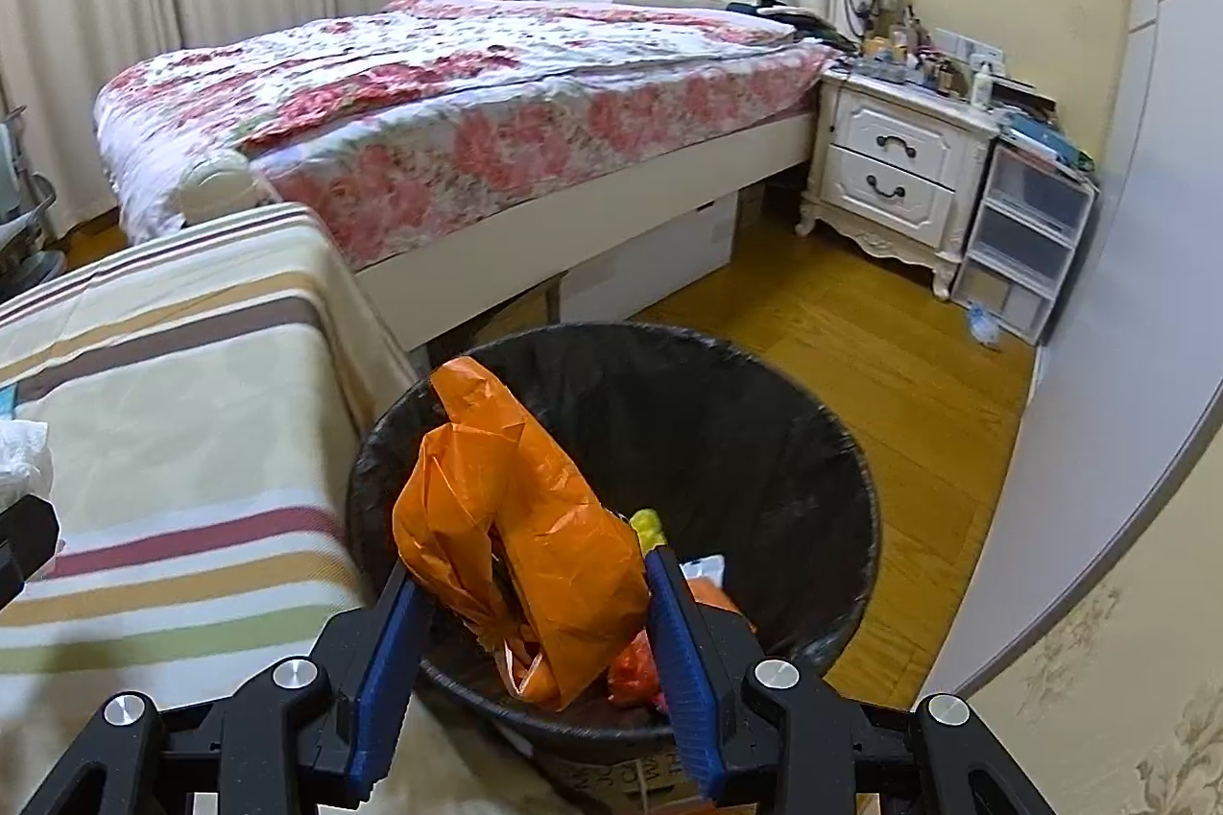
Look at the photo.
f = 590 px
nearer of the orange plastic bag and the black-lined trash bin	orange plastic bag
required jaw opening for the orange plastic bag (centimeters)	3.5
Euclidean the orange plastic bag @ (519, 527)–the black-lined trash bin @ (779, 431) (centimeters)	28.0
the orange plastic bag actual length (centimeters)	5.5
